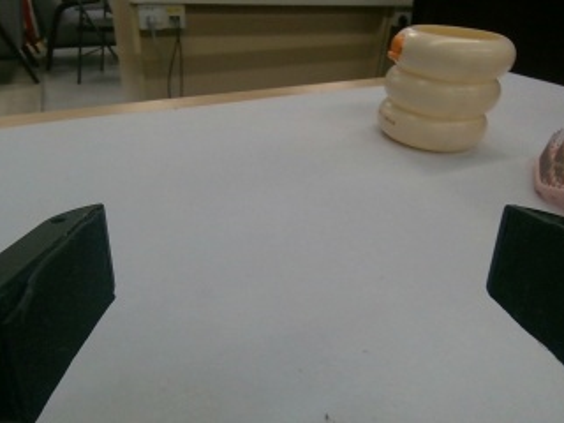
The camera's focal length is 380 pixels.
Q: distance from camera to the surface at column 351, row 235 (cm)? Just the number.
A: 25.3
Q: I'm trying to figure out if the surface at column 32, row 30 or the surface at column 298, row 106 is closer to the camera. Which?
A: surface at column 298, row 106
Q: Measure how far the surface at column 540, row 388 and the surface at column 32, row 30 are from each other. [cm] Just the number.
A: 415.7
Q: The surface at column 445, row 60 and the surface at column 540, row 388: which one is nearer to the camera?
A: surface at column 540, row 388
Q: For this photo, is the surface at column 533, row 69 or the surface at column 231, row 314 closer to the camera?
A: surface at column 231, row 314
